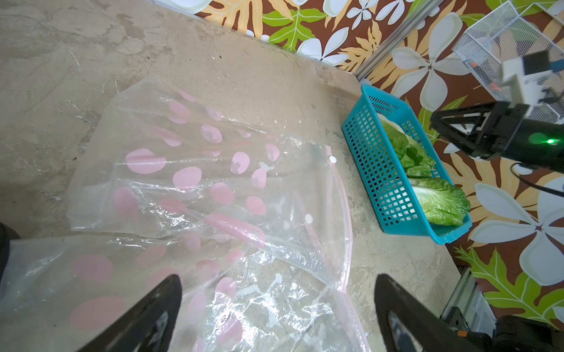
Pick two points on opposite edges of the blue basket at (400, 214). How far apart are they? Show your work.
Physical size ≈ 31.5 cm
Edge pixels: (361, 96), (436, 242)
Size in pixels = √((436 - 361)² + (242 - 96)²) = 164 px
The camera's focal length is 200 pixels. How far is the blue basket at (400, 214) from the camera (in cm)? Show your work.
Distance = focal length × physical size / size in pixels = 200 × 31.5 / 164 = 38.4 cm
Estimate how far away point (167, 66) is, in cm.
31.8
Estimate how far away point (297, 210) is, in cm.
34.1
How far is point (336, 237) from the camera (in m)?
0.36
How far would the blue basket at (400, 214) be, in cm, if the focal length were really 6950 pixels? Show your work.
Distance = focal length × physical size / size in pixels = 6950 × 31.5 / 164 = 1334.9 cm
